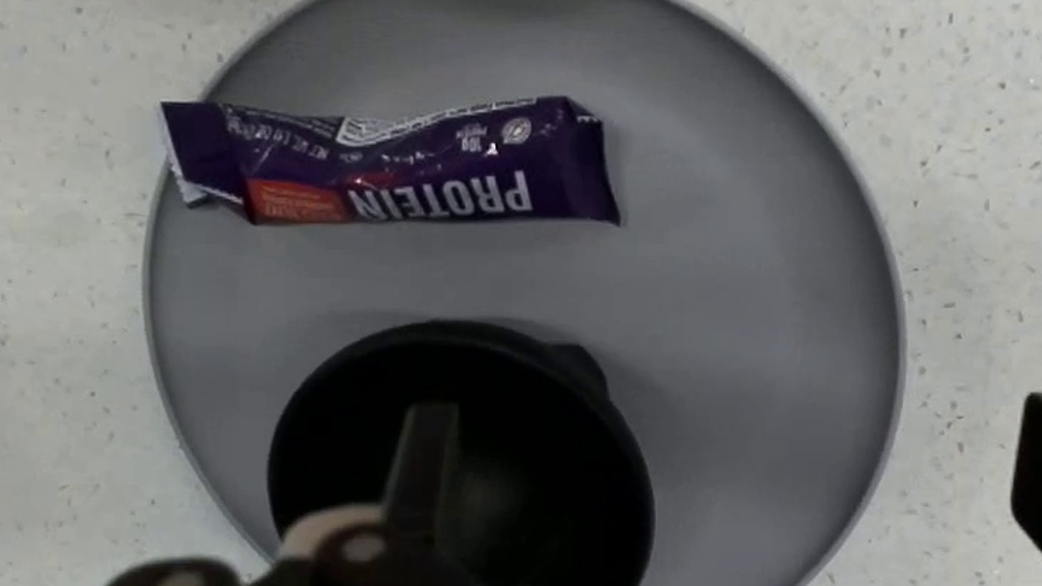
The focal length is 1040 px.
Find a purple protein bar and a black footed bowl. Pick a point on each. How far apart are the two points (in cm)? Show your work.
Purple protein bar: at (393, 166), depth ≈ 32.3 cm
Black footed bowl: at (548, 521), depth ≈ 31.9 cm
Offset in the image plane ≈ 12.0 cm
Depth offset = 32.3 − 31.9 = 0.4 cm
Total distance = √(offset in the image plane² + depth offset²) = √(12.0² + 0.4²) = 12.0 cm
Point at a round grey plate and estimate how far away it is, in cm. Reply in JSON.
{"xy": [763, 293], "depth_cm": 34.3}
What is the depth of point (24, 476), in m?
0.437
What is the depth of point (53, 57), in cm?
36.8
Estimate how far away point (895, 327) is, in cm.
33.4
